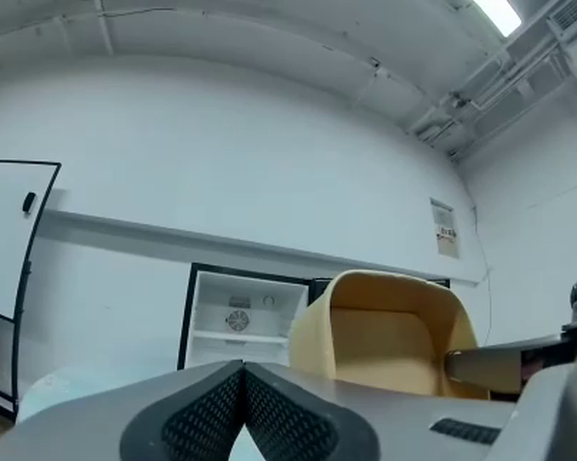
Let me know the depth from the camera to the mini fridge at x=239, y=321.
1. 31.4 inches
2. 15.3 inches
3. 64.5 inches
1.
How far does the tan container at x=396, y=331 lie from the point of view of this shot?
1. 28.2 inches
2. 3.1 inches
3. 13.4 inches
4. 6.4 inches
4.
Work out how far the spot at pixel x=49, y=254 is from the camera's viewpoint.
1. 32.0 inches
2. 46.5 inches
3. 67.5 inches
1.
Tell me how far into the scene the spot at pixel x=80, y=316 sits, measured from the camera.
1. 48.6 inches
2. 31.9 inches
2.
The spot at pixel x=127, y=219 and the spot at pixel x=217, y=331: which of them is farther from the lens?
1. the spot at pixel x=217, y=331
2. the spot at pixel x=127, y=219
2.
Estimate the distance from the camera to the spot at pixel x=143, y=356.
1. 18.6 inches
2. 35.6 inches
2.
